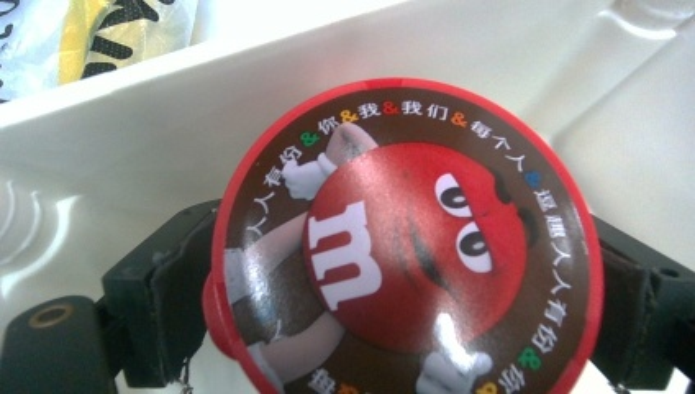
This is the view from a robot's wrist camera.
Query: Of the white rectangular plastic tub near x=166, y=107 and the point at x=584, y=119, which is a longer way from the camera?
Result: The point at x=584, y=119
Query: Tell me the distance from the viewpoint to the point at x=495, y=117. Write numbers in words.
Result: Three inches
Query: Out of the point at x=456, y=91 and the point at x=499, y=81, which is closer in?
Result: The point at x=456, y=91
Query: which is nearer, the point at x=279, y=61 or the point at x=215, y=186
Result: The point at x=279, y=61
